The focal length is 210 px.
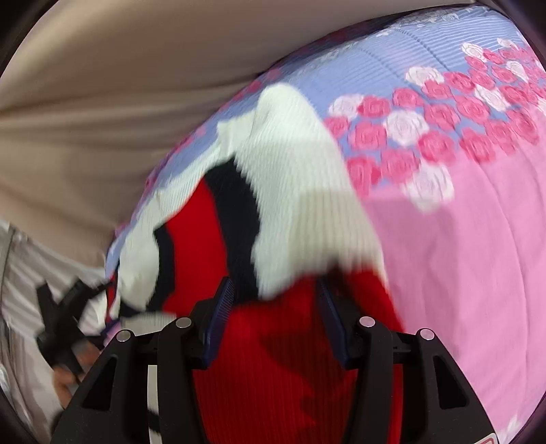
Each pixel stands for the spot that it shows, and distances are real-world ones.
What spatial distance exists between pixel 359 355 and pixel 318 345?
48 millimetres

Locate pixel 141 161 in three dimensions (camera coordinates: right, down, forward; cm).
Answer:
(-36.0, -18.3, 46.9)

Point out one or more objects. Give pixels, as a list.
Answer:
- folded sleeve (300,191)
- bedspread (478,256)

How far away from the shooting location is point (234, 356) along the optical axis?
129 mm

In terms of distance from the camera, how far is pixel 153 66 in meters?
0.245

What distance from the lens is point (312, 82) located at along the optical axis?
0.217 meters

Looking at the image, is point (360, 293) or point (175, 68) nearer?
point (360, 293)

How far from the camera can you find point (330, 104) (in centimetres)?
18.3

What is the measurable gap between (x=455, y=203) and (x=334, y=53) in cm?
26.4

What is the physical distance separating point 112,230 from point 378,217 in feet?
2.585

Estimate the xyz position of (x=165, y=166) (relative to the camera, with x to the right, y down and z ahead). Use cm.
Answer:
(-27.8, -16.0, 47.1)

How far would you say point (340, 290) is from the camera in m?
0.100

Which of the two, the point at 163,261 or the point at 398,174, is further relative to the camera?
the point at 163,261

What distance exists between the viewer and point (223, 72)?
1.061ft

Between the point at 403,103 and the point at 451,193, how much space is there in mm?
93

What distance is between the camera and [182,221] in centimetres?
22.0

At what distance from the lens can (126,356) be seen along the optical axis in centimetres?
5.3

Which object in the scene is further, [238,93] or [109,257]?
[109,257]
